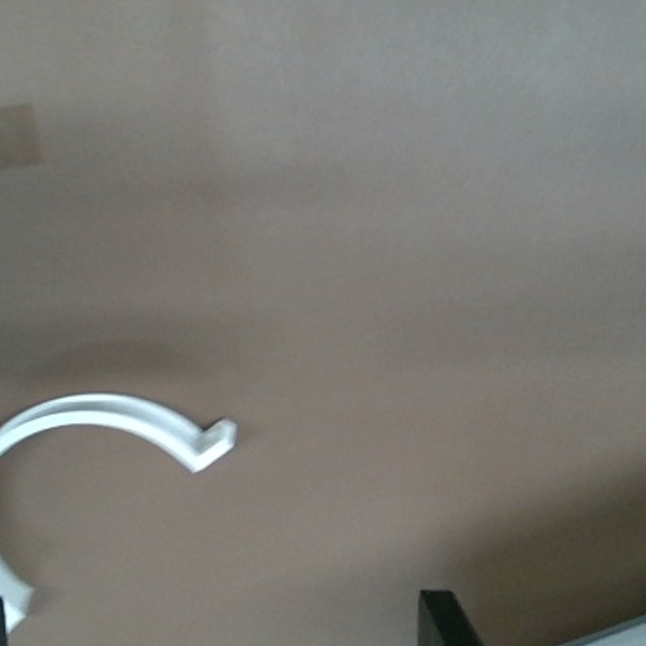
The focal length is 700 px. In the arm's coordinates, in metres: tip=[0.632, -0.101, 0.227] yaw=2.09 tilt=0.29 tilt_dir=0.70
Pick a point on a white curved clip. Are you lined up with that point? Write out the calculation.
White curved clip: at (196, 447)
Where the gripper would land: (217, 300)
Offset right in the picture ≈ -0.014 m
Offset up in the picture ≈ -0.082 m
Picture right, in the arm's axes = (cos(yaw), sin(yaw)) = (cos(2.09), sin(2.09)) = (-0.496, 0.868)
Picture up, in the arm's axes = (-sin(yaw), cos(yaw)) = (-0.868, -0.496)
Move = offset right · picture right + offset up · picture up = -0.014 · (-0.496, 0.868) + (-0.082) · (-0.868, -0.496) = (0.078, 0.029) m
Target = tip + move = (0.632, -0.101) + (0.078, 0.029) = (0.710, -0.072) m
Distance to move = √(0.078² + 0.029²) = 0.083 m
Lined up (within 0.02 m)? 0.083 ≥ 0.02, so no
